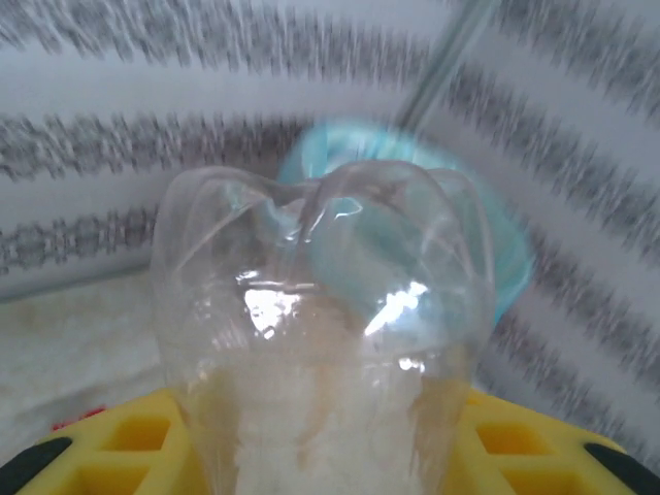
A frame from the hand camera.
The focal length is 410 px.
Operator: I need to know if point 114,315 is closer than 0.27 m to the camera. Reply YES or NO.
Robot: NO
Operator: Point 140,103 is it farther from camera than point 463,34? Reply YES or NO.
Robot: NO
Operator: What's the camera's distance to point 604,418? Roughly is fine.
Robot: 0.61 m
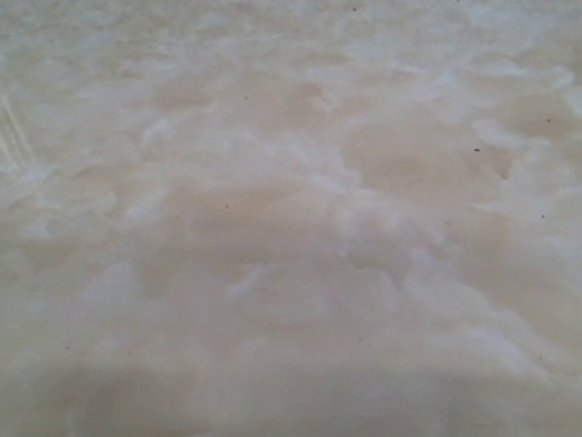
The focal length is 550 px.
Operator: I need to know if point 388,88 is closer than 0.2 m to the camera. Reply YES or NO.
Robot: NO
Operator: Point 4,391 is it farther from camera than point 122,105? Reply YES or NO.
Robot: NO
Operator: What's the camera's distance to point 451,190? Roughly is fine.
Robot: 0.23 m
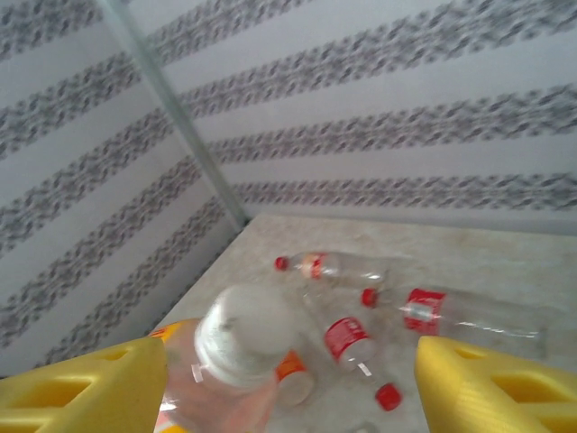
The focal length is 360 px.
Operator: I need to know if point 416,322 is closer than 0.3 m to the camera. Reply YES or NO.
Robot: NO
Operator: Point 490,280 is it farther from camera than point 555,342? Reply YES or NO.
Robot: YES
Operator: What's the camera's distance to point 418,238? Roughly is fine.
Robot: 0.68 m
